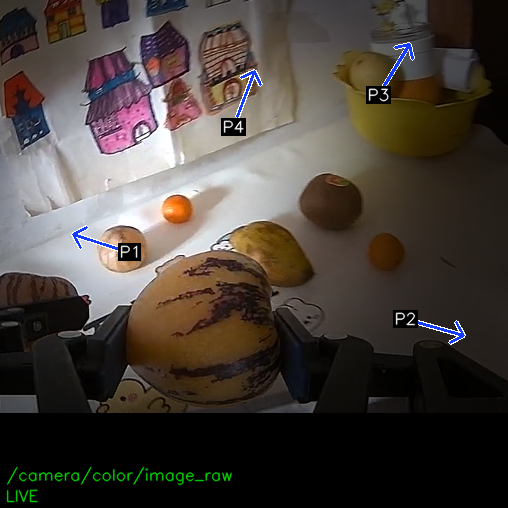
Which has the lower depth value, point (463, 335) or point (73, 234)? point (463, 335)
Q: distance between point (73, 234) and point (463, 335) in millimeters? 419 millimeters
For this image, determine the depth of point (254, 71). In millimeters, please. 531 millimeters
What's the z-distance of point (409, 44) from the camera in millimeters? 475 millimeters
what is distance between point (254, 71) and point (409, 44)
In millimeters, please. 195 millimeters
